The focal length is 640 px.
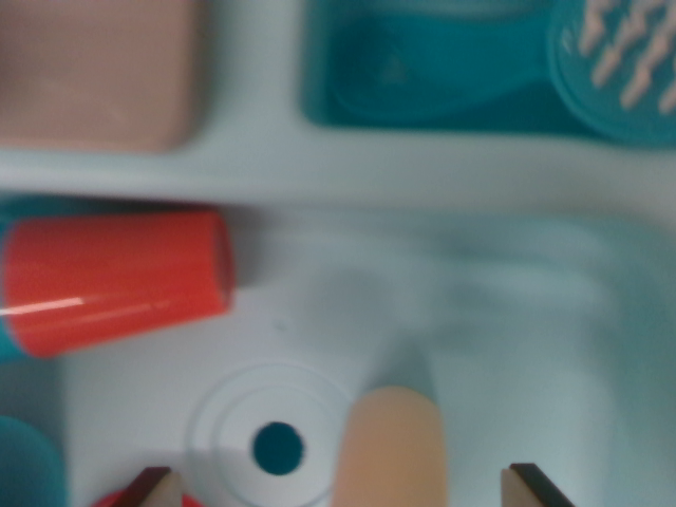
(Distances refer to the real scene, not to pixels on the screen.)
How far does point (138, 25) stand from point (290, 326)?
109mm

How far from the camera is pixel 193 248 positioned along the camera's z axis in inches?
6.88

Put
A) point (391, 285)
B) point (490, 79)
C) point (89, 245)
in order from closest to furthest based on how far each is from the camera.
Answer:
point (490, 79)
point (89, 245)
point (391, 285)

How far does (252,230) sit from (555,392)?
0.351 ft

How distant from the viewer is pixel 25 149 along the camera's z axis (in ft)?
0.426

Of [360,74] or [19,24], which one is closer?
[19,24]

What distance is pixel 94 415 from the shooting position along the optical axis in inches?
8.45

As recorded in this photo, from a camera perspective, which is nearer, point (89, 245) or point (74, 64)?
point (74, 64)

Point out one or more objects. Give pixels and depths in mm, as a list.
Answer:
- drain [278, 448]: 213 mm
- red cup [115, 281]: 172 mm
- detergent [390, 449]: 160 mm
- sink [508, 316]: 201 mm

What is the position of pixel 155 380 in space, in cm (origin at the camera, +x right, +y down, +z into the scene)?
(-6.1, 3.9, 21.2)

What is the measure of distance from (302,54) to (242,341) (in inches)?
4.00

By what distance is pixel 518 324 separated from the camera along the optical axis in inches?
7.92

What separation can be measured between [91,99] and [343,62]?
0.218 feet

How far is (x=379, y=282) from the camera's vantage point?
0.202m

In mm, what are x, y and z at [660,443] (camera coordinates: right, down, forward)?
(78, 45, 159)

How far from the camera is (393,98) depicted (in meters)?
0.165

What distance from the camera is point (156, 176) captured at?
0.137 metres

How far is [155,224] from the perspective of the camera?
0.582 feet
